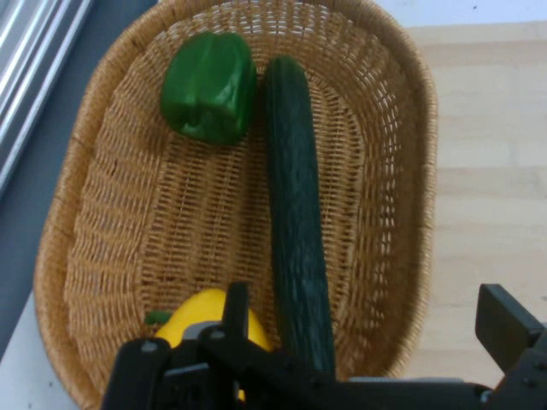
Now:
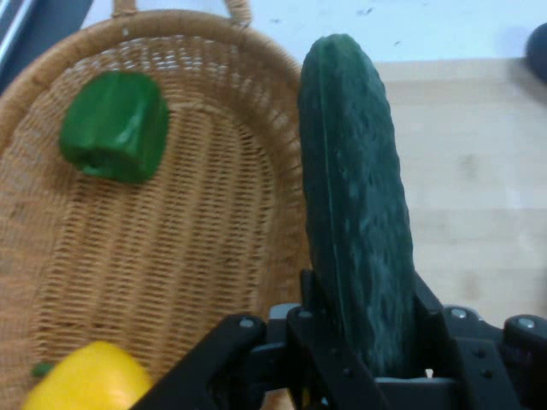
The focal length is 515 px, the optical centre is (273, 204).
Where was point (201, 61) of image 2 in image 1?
[286, 25]
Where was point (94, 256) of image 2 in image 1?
[190, 214]
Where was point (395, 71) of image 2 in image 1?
[476, 31]
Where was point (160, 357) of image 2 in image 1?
[261, 309]
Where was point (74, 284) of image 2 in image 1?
[173, 240]
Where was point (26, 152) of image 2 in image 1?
[123, 113]
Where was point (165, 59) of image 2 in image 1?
[251, 23]
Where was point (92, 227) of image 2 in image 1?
[186, 186]
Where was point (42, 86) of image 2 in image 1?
[139, 48]
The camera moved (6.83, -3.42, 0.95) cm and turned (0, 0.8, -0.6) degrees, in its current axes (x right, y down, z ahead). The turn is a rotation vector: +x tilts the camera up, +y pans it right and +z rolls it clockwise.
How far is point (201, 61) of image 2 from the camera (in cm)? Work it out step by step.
Same point in image 1: (286, 25)
Lens distortion: small
With the camera's turn undone = (286, 25) rotated by (0, -0.8, 0.6) degrees = (281, 25)
Disparity in x = 281 − 201 = 80 px
Pixels from centre = 281 − 273 = 8 px
Depth = (focal length × move right − pixels from centre × move ahead) ÷ disparity = (515 × 6.83 − 8 × 0.95) ÷ 80 = (3517.45 − 7.6) ÷ 80 = 3509.85 ÷ 80 = 43.9 cm
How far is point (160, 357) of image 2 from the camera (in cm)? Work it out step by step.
Same point in image 1: (261, 309)
Lens distortion: small
With the camera's turn undone = (261, 309) rotated by (0, -0.8, 0.6) degrees = (253, 309)
Disparity in x = 253 − 160 = 93 px
Pixels from centre = 253 − 273 = -20 px
Depth = (focal length × move right − pixels from centre × move ahead) ÷ disparity = (515 × 6.83 − (-20) × 0.95) ÷ 93 = (3517.45 − (-19)) ÷ 93 = 3536.45 ÷ 93 = 38.0 cm
